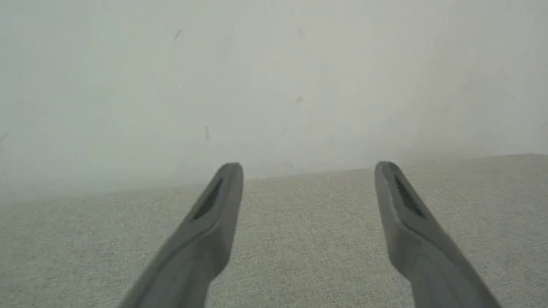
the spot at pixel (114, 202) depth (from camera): 0.35 metres
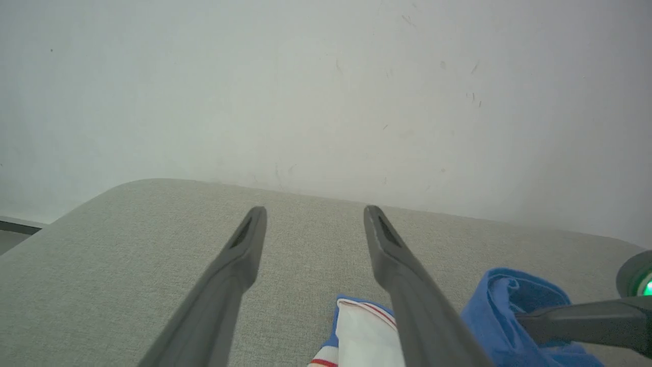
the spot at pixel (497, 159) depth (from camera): 0.56 metres
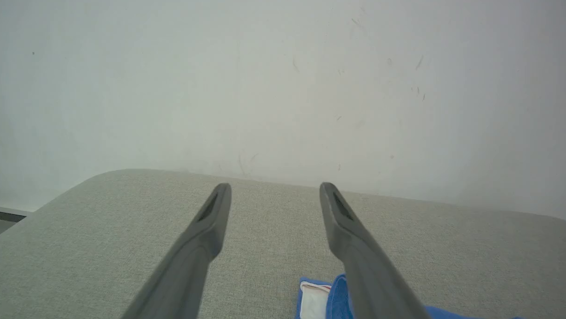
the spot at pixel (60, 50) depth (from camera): 0.50 metres
